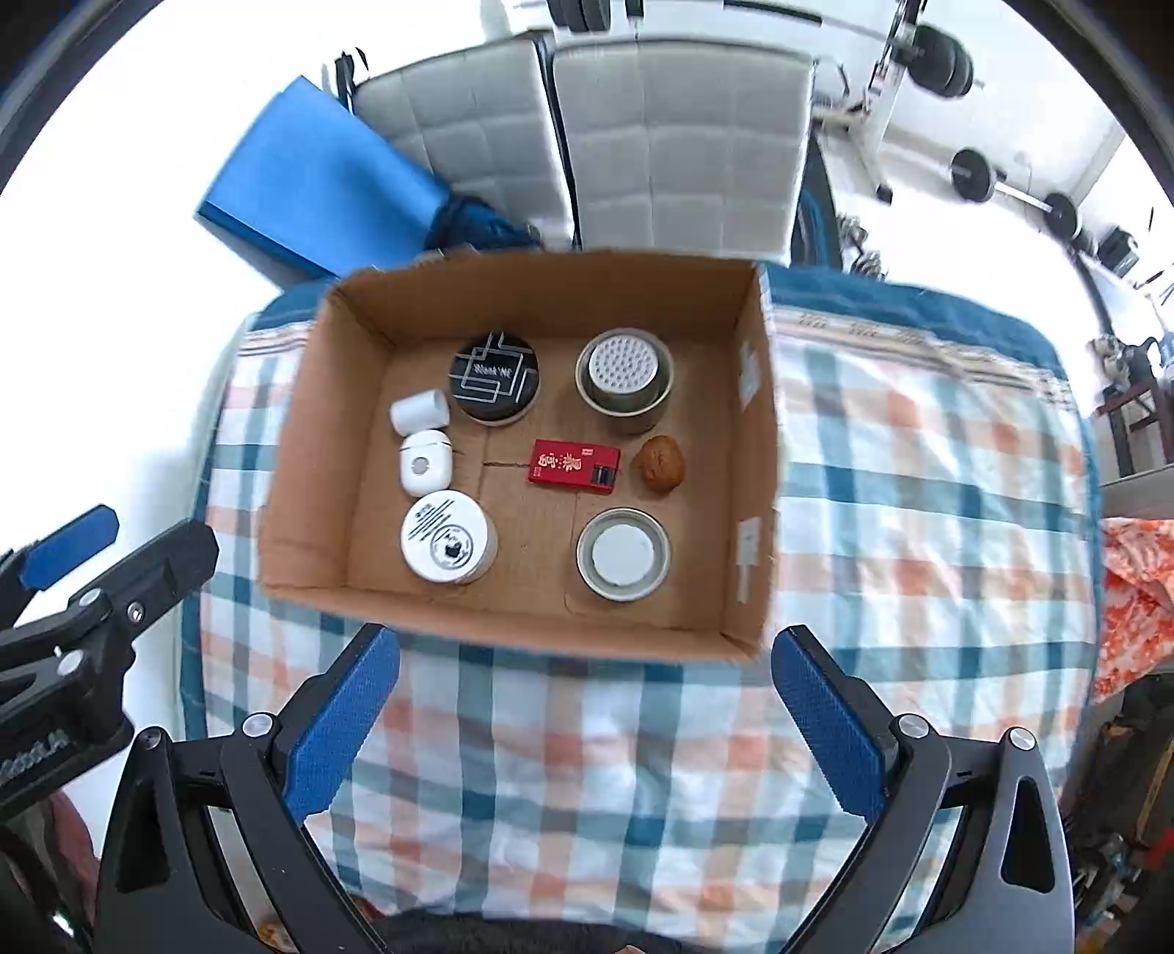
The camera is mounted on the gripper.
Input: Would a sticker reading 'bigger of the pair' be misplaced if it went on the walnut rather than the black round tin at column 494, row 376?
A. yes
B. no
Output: A. yes
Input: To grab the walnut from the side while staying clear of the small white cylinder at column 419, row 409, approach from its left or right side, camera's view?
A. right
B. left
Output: A. right
